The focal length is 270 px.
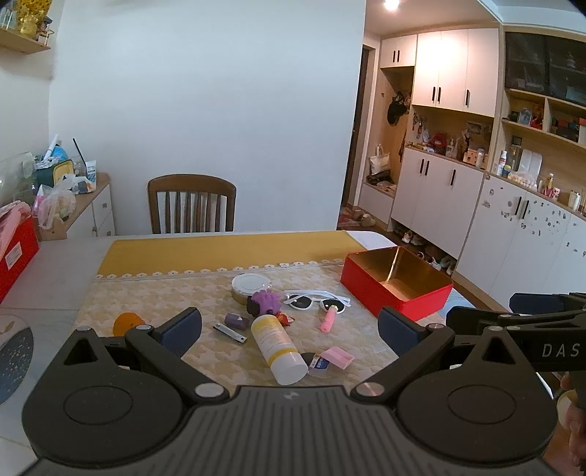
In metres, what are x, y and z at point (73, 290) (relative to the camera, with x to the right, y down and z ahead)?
(-0.440, 0.094, 0.424)

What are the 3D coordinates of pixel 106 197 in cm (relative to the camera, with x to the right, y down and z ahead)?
(-83.3, -21.3, 102.7)

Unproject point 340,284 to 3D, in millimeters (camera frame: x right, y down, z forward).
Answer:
(108, 86, 578)

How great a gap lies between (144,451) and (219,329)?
1.277ft

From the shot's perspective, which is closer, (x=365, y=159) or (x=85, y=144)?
(x=85, y=144)

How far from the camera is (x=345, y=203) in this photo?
137.18 inches

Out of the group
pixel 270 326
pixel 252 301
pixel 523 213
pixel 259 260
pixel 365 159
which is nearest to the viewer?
pixel 270 326

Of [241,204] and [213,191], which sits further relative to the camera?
[241,204]

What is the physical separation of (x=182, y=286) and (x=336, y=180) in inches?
48.69

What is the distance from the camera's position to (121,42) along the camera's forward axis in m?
0.82

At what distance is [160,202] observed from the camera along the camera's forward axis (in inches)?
49.04

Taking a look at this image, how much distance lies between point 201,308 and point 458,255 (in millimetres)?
2253

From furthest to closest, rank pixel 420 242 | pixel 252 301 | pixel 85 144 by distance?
1. pixel 420 242
2. pixel 85 144
3. pixel 252 301

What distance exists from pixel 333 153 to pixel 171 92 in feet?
3.01

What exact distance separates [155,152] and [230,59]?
0.57 m

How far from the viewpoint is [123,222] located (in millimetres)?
1211

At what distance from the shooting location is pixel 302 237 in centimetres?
76.7

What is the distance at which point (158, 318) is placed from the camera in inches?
16.26

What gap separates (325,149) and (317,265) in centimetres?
99.3

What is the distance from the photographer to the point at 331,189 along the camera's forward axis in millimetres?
1562

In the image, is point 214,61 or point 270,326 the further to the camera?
point 214,61

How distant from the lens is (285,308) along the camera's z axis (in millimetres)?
484

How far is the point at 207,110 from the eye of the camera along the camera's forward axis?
1.14 meters
